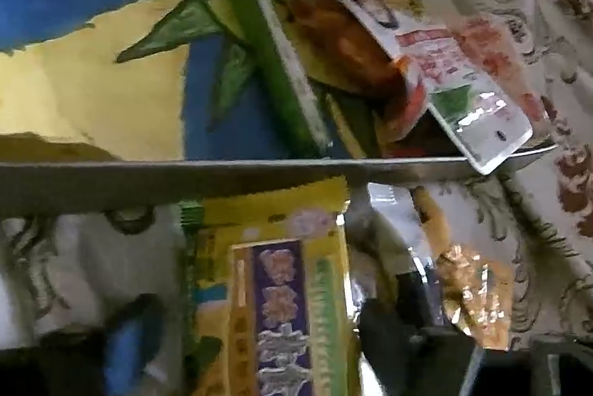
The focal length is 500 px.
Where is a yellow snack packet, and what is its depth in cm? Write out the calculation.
Location: (270, 331)
Edges: (191, 307), (347, 313)
Size in the image = sqrt((347 - 191)^2 + (313 - 307)^2) = 156 px
Actual size: about 4.6 cm
Distance = focal length * actual size / size in the image = 500 * 4.6 / 156 = 14.7 cm
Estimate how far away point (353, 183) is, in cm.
19.8
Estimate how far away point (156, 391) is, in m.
0.131
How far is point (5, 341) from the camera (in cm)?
11.5
